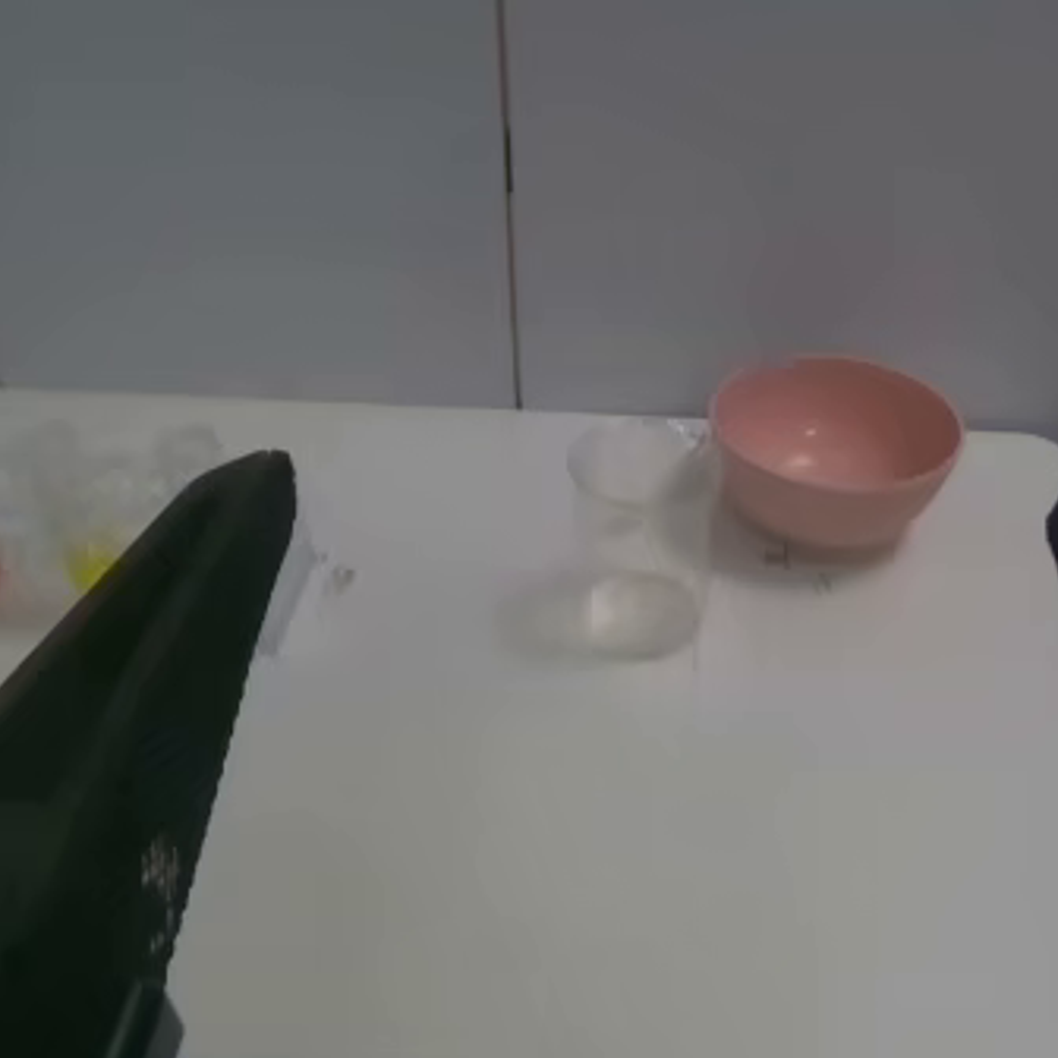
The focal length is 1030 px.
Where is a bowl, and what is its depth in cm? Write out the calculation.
Location: (836, 442)
Opposite edges: (719, 458), (958, 458)
Apparent size = 958 - 719 = 239 px
Actual size ≈ 13.8 cm
Depth = focal length * actual size / apparent size = 1030 * 13.8 / 239 = 59.5 cm
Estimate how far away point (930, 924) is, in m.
0.433
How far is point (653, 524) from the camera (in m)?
0.583
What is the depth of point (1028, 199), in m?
0.617
